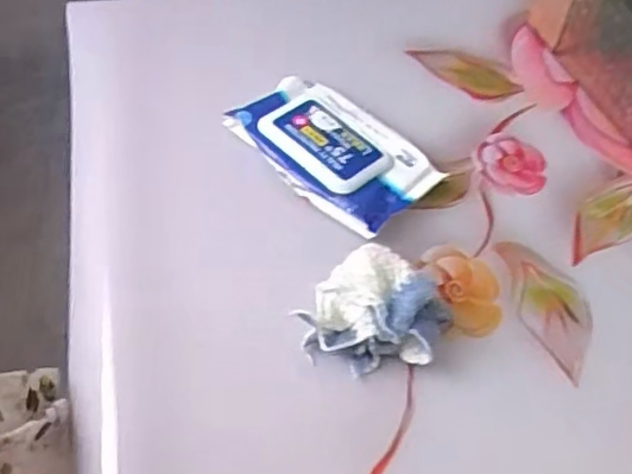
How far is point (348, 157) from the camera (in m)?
0.526
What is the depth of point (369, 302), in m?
0.418
